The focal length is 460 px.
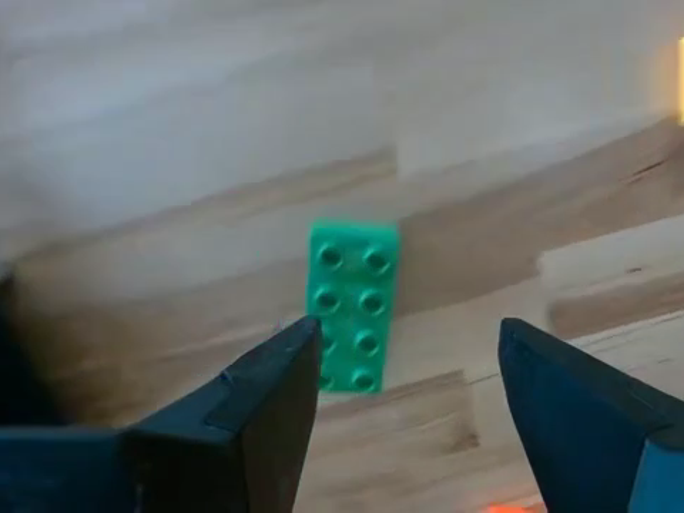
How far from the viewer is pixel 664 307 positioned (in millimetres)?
191

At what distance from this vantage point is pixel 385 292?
16.5 cm

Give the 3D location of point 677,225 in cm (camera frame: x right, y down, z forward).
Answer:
(13.9, -1.3, 18.0)

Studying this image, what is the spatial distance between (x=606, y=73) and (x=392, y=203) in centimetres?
9.2

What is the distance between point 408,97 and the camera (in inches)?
6.45

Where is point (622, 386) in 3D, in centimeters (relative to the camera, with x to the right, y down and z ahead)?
(4.4, 2.1, 6.9)

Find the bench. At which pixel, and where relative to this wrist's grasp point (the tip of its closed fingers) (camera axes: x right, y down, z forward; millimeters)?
(131, 128), offset (-91, -64, 58)

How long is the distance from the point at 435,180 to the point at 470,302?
2.12 inches

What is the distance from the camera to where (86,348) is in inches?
7.55

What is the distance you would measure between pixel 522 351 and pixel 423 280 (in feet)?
0.314

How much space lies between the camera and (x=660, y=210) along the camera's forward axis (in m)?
0.178

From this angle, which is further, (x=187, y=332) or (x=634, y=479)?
(x=187, y=332)

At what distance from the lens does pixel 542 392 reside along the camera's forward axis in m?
0.083

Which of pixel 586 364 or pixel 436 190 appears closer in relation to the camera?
pixel 586 364

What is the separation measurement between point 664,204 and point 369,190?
0.120 metres

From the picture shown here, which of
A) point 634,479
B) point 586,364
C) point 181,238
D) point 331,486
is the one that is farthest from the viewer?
point 331,486

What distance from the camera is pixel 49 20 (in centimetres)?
15.6

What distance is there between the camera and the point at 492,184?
0.174m
